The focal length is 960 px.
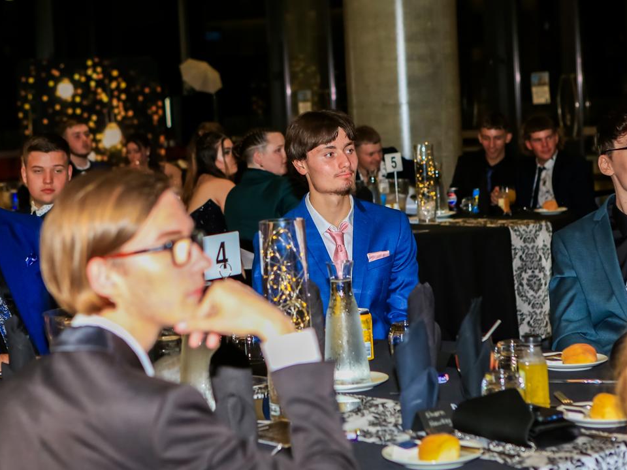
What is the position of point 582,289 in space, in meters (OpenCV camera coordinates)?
(0.87, 0.18, 3.13)

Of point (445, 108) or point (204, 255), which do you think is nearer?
point (204, 255)

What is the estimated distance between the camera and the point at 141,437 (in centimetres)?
125

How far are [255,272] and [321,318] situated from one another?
918 mm

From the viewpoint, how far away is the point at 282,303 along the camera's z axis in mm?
2195

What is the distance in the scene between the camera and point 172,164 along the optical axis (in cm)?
1052

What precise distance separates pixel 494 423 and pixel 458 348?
321mm

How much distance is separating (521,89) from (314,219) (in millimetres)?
7809

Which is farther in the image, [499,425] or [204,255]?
[499,425]

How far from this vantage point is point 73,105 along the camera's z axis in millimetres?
10360

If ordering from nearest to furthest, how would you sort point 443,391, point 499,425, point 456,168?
1. point 499,425
2. point 443,391
3. point 456,168

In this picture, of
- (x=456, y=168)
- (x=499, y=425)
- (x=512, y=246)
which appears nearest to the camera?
(x=499, y=425)

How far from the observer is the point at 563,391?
2212 millimetres

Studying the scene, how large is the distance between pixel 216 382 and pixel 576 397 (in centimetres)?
83

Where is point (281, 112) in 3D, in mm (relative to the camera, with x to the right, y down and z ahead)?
(-413, -1595, 12528)

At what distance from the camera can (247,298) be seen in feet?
5.07

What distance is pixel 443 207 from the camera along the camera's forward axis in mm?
6762

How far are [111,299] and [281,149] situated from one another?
15.8ft

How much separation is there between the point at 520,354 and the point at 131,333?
1.04 meters

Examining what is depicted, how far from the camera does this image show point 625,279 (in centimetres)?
321

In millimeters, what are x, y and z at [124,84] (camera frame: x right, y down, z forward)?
(-2101, -1673, 10677)

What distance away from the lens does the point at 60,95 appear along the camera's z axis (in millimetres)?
10328

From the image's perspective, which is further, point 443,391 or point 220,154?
point 220,154
